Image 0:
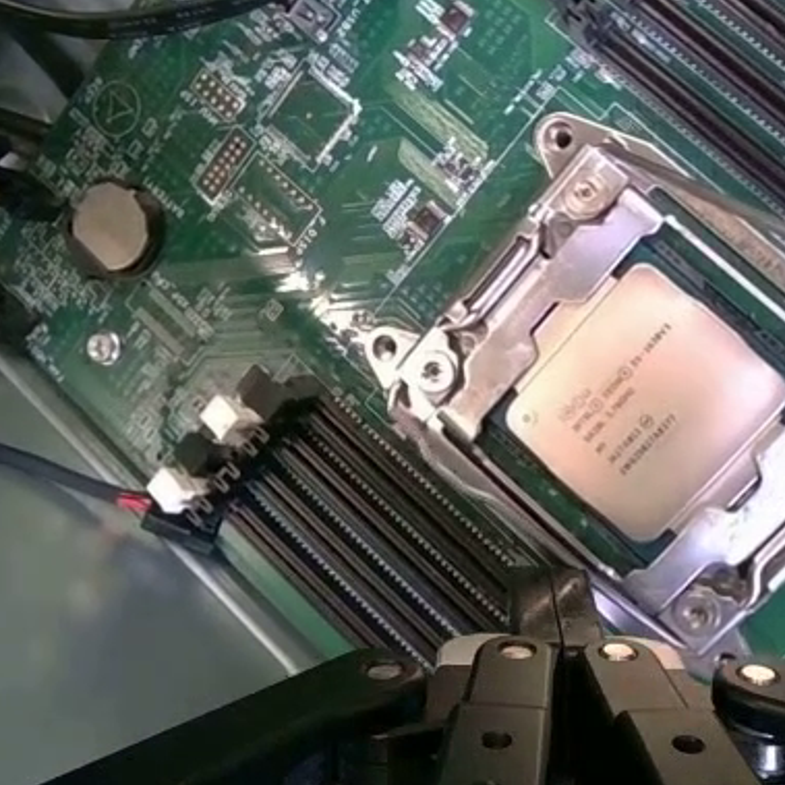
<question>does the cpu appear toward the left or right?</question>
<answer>right</answer>
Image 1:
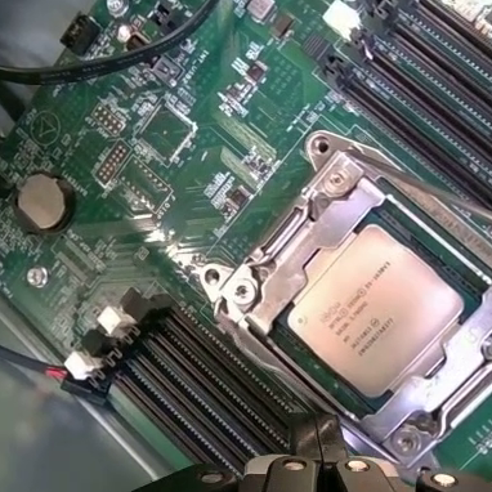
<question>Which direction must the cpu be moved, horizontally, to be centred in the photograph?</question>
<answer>left</answer>
